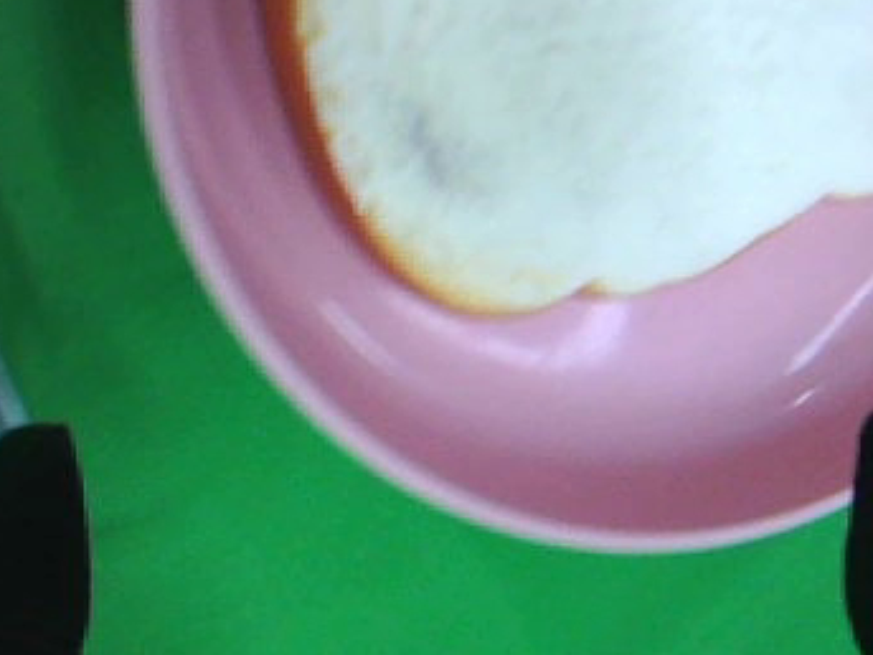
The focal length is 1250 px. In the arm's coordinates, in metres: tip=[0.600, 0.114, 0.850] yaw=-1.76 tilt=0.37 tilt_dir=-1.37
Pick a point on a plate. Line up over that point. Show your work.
Plate: at (681, 417)
Going straight down, the gripper lands at: (259, 244)
Gap right in the image ≈ 0.089 m
Gap up in the image ≈ -0.047 m
Image right, in the arm's axes = (cos(yaw), sin(yaw)) = (cos(-1.76), sin(-1.76)) = (-0.188, -0.982)
Image up, in the arm's axes = (-sin(yaw), cos(yaw)) = (0.982, -0.188)
Move = gap right × image right + gap up × image up = 0.089 × (-0.188, -0.982) + (-0.047) × (0.982, -0.188) = (-0.063, -0.079) m
Target = tip + move = (0.600, 0.114) + (-0.063, -0.079) = (0.537, 0.035) m
Distance to move = √((-0.063)² + (-0.079)²) = 0.101 m
Lined up already (within 0.02 m)? 0.101 ≥ 0.02, so no
